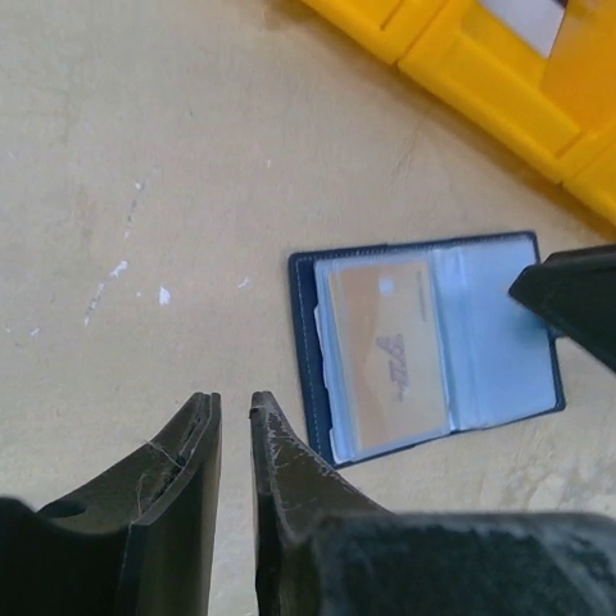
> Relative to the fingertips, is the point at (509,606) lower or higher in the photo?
lower
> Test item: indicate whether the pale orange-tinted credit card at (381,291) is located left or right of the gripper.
right
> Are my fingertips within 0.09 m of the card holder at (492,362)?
no
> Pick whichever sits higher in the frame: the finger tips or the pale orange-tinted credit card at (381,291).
the pale orange-tinted credit card at (381,291)
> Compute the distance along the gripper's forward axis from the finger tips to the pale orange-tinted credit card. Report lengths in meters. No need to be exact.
0.12 m
